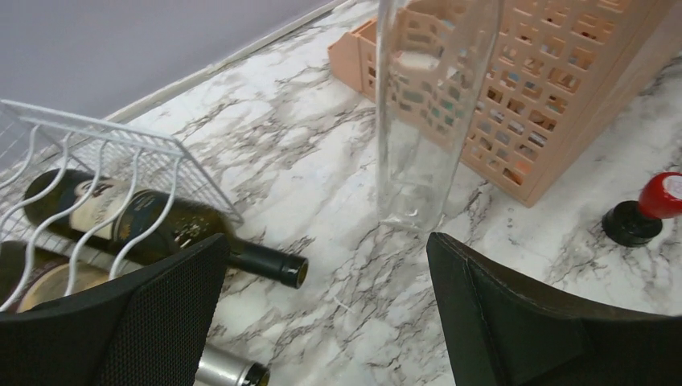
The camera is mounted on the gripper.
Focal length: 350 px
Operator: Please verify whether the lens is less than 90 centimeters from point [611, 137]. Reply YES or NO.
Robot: YES
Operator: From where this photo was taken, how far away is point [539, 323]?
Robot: 6.7 centimeters
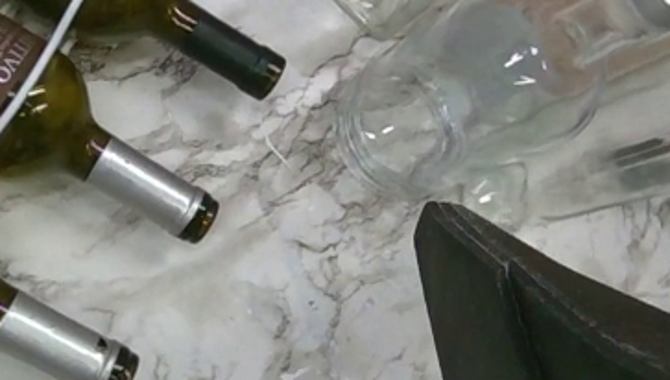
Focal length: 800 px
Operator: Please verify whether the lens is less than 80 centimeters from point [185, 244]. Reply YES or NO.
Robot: YES
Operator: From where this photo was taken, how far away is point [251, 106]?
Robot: 49.7 centimeters
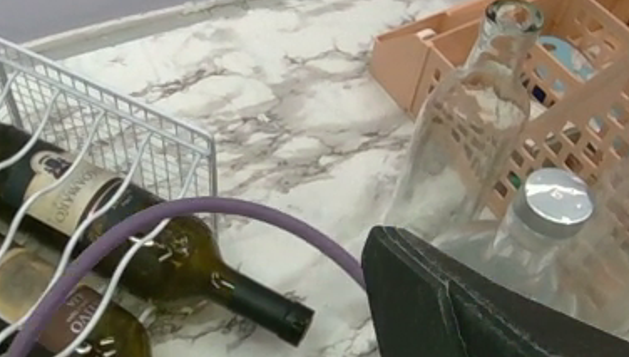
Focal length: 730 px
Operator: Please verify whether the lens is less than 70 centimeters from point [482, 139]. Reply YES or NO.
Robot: YES
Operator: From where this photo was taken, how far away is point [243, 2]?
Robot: 77.5 centimeters
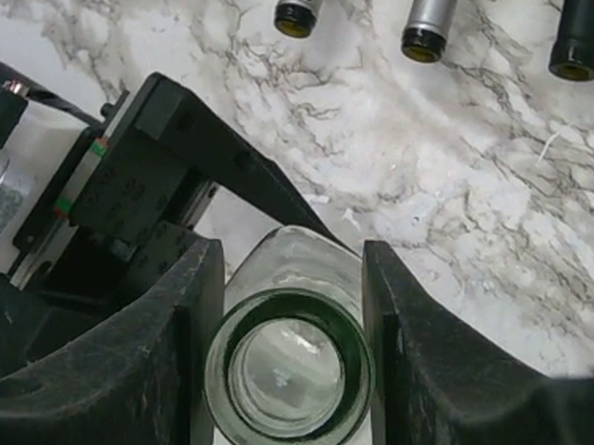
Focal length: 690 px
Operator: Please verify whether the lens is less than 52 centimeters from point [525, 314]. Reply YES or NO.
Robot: YES
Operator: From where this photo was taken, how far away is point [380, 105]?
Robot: 47.1 centimeters
